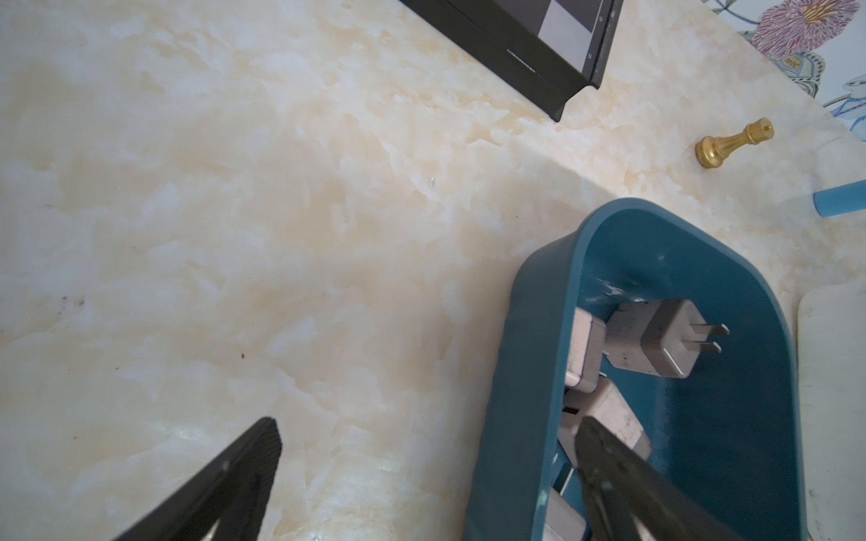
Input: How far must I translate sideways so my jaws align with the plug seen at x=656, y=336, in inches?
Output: right: 4.7
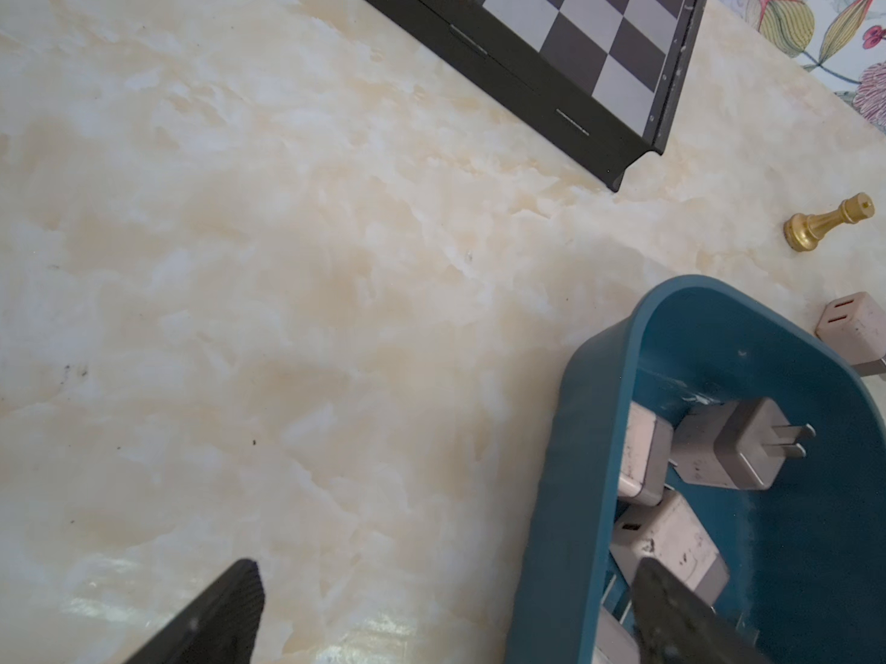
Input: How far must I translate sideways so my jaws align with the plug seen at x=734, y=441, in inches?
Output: right: 5.3
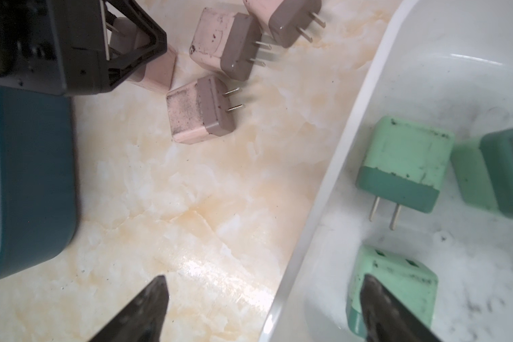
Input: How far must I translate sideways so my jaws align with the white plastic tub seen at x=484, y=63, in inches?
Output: right: 5.6
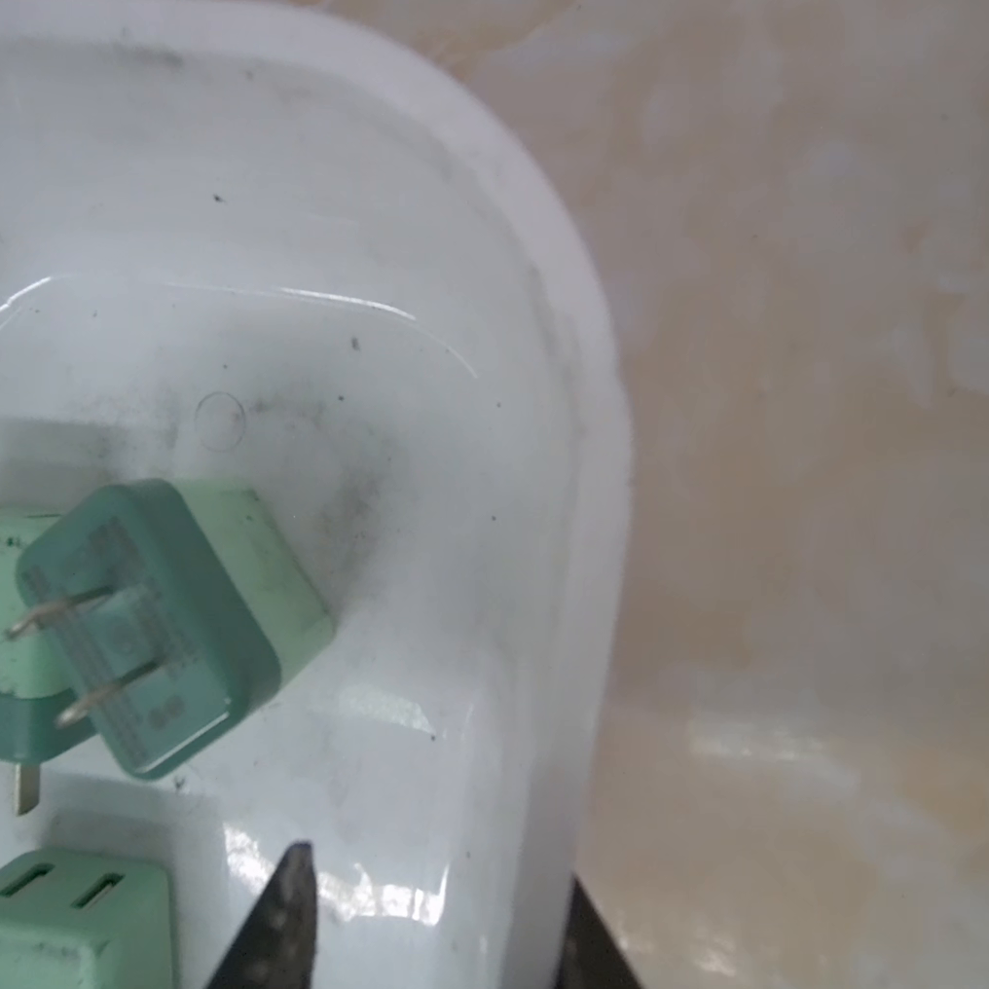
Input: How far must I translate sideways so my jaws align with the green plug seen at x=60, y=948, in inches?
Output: left: 2.6
